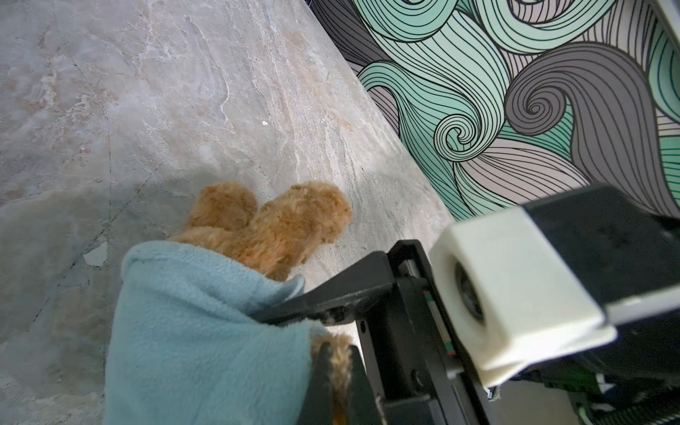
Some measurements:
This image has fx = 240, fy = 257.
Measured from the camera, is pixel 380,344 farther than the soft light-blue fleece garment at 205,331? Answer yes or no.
Yes

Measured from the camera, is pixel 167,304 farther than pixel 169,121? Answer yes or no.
No

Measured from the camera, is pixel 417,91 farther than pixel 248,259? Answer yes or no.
Yes

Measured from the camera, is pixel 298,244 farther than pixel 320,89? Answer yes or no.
No

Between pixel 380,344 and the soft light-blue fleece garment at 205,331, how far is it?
9.7 centimetres

